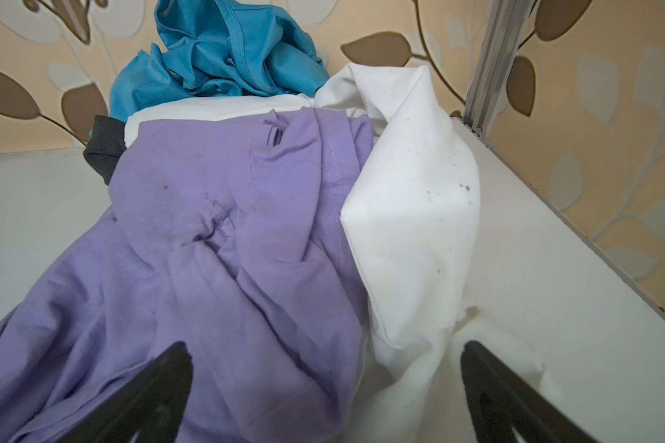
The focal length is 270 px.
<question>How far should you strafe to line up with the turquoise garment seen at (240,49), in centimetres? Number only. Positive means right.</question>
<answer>-8.4</answer>
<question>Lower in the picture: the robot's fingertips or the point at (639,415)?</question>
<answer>the point at (639,415)</answer>
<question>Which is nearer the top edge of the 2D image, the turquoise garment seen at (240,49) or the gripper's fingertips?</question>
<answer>the turquoise garment seen at (240,49)</answer>
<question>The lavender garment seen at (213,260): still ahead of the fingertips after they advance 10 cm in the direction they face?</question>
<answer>no</answer>
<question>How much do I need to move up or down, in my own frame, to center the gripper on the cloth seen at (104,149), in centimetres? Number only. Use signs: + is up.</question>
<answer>+1.0</answer>
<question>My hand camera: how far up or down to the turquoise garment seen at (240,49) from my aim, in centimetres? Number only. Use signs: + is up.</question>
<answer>+9.2</answer>
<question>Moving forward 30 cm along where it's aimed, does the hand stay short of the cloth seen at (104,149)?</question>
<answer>no</answer>
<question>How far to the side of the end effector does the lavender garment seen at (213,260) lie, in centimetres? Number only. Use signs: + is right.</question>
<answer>-6.1</answer>
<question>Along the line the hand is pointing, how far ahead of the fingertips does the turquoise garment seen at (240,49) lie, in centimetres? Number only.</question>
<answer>26.3</answer>
